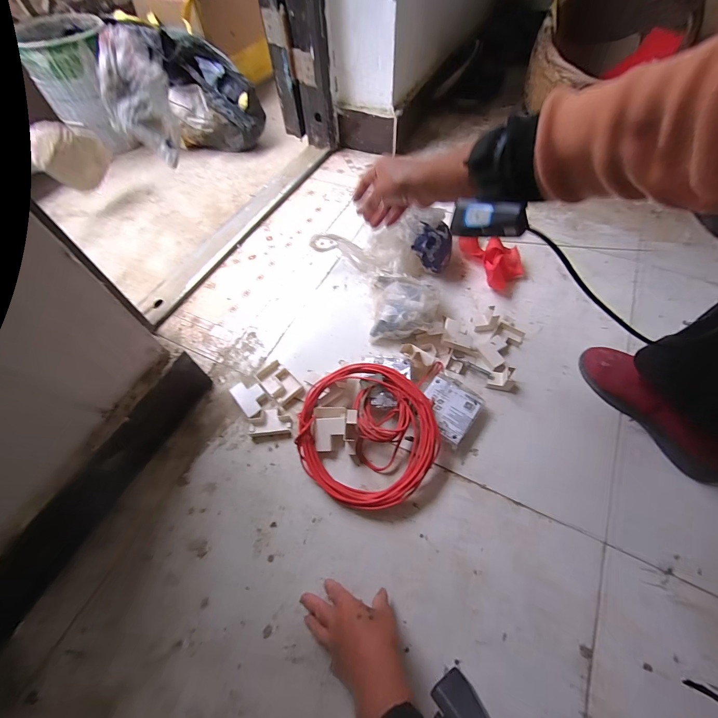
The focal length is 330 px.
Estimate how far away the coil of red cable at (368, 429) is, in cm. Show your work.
Edge pixels: (367, 363), (367, 510)
Actual size ≈ 22.6 cm
Apparent size = 510 − 363 = 147 px
Depth = focal length × actual size / apparent size = 330 × 22.6 / 147 = 50.7 cm
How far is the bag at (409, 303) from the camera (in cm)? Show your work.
Edge pixels: (374, 307), (440, 307)
Actual size ≈ 12.7 cm
Apparent size = 440 − 374 = 66 px
Depth = focal length × actual size / apparent size = 330 × 12.7 / 66 = 63.5 cm
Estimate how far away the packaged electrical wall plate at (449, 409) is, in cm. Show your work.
Edge pixels: (423, 390), (472, 426)
Actual size ≈ 9.8 cm
Apparent size = √((472 − 423)² + (426 − 390)²) = 61 px
Depth = focal length × actual size / apparent size = 330 × 9.8 / 61 = 53.0 cm
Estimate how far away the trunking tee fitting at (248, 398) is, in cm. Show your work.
Edge pixels: (235, 384), (259, 416)
Actual size ≈ 7.0 cm
Apparent size = √((259 − 235)² + (416 − 384)²) = 40 px
Depth = focal length × actual size / apparent size = 330 × 7.0 / 40 = 57.8 cm
